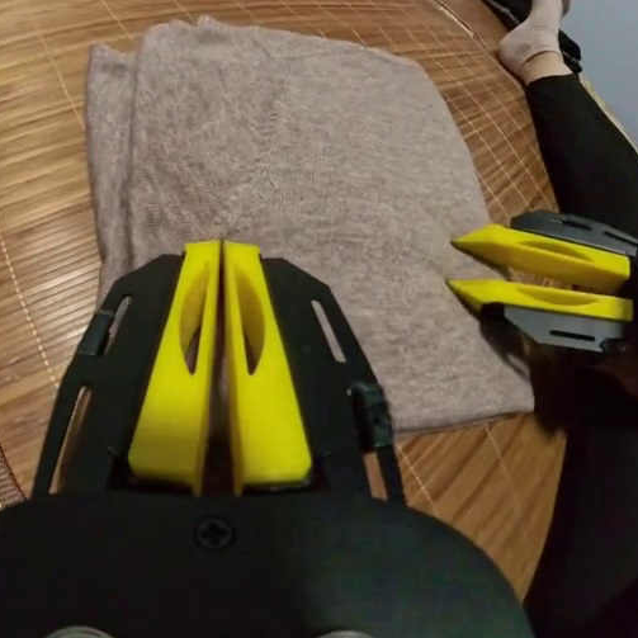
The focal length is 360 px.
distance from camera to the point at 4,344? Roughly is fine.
It's about 5 in away.
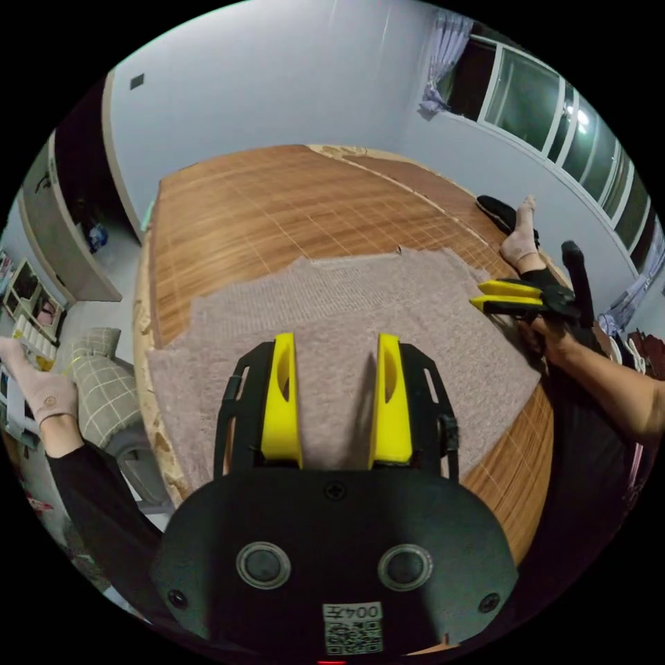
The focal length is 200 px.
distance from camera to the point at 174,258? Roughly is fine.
It's about 11 in away.
